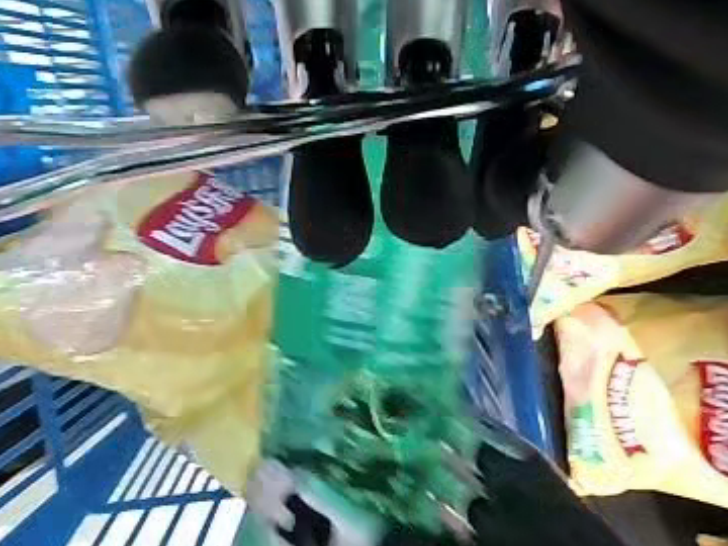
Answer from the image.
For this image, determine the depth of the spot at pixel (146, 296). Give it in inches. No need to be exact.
10 in
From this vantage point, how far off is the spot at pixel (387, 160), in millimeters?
130 mm
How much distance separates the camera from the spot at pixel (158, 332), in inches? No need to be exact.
10 in
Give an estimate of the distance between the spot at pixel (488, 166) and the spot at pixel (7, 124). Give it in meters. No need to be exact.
0.10 m
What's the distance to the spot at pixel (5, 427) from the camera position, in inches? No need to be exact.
13 in
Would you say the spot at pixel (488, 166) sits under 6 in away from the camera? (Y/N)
Y
